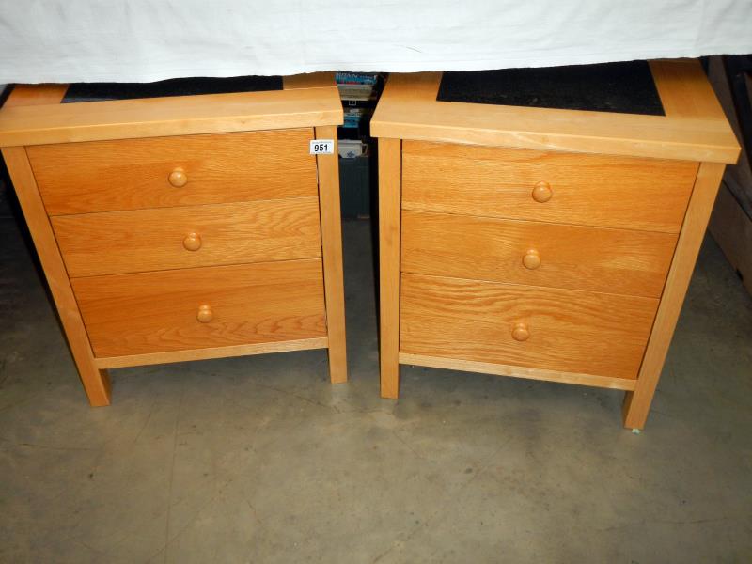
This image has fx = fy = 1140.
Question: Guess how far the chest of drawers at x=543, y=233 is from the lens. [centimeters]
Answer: 172 cm

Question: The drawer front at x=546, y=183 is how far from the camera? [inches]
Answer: 66 in

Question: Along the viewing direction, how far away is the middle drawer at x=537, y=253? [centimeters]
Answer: 174 cm

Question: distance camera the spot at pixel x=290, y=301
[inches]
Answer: 74 in

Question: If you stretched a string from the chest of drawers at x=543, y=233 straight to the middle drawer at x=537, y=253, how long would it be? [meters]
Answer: 0.04 m

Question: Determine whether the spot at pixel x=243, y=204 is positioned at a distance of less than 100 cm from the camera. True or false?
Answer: false

